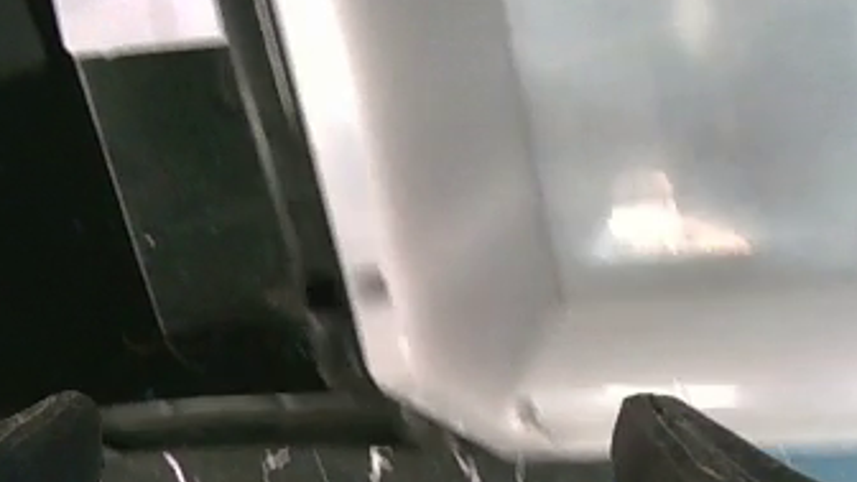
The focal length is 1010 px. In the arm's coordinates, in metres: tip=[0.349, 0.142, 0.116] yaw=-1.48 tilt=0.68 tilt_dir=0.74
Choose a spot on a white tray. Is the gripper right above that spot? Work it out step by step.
White tray: at (825, 146)
Going straight down, the gripper lands at: (435, 337)
Error right in the picture ≈ 0.057 m
Error up in the picture ≈ 0.026 m
Picture right, in the arm's axes = (cos(yaw), sin(yaw)) = (cos(-1.48), sin(-1.48)) = (0.091, -0.996)
Picture up, in the arm's axes = (-sin(yaw), cos(yaw)) = (0.996, 0.091)
Move = error right × picture right + error up × picture up = 0.057 × (0.091, -0.996) + 0.026 × (0.996, 0.091) = (0.031, -0.054) m
Goal = tip + move = (0.349, 0.142) + (0.031, -0.054) = (0.380, 0.088) m
Distance to move = √(0.031² + (-0.054)²) = 0.062 m
Lined up (within 0.02 m)? 0.062 ≥ 0.02, so no
